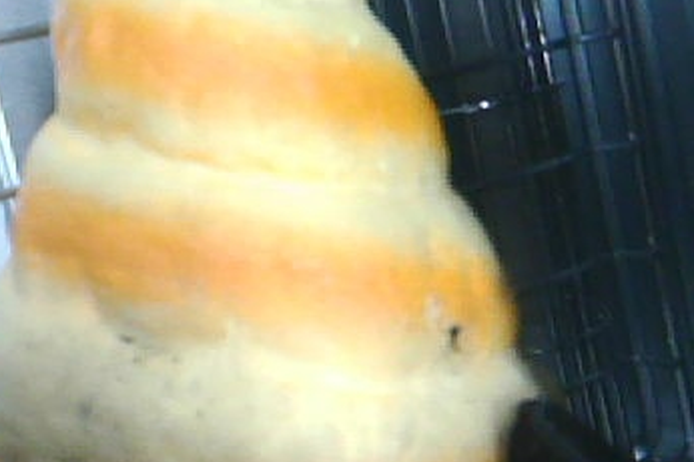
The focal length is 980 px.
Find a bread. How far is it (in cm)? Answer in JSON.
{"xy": [243, 382], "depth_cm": 10.5}
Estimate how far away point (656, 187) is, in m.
0.295
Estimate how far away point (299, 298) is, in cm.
10.6
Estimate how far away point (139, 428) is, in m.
0.106
